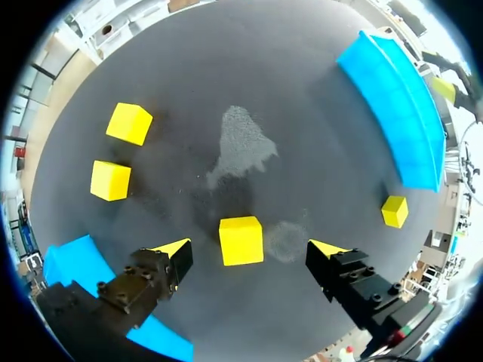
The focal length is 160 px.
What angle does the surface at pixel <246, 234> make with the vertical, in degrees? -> 88
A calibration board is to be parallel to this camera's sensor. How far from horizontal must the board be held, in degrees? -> 4
